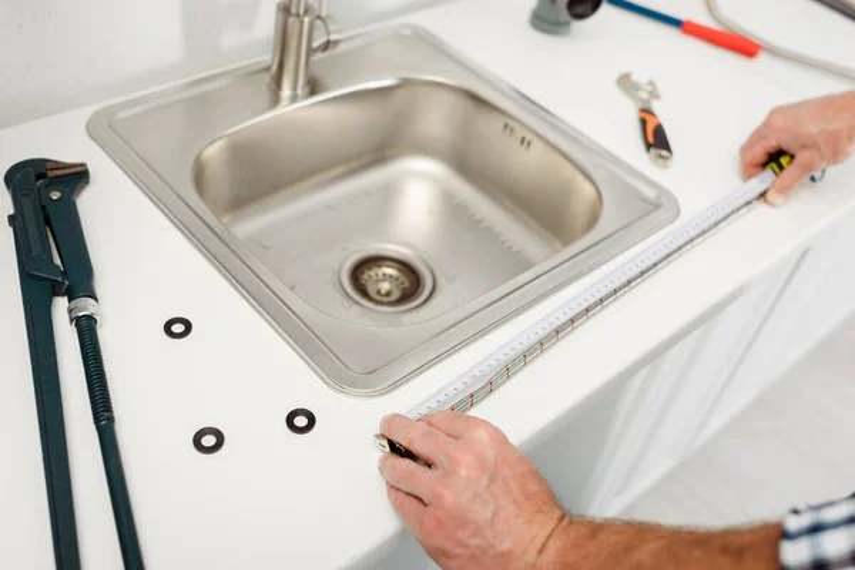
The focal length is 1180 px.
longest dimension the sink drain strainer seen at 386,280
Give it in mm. I'd put the sink drain strainer seen at 386,280 at 113 mm.
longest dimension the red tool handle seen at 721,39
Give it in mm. I'd put the red tool handle seen at 721,39 at 110 mm.
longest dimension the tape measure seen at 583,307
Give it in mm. I'd put the tape measure seen at 583,307 at 501 mm.
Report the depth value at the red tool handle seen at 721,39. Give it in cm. 159.6 cm or so.
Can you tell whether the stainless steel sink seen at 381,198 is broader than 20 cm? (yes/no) Yes.
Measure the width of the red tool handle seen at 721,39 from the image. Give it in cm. I'd put it at 2.0 cm.
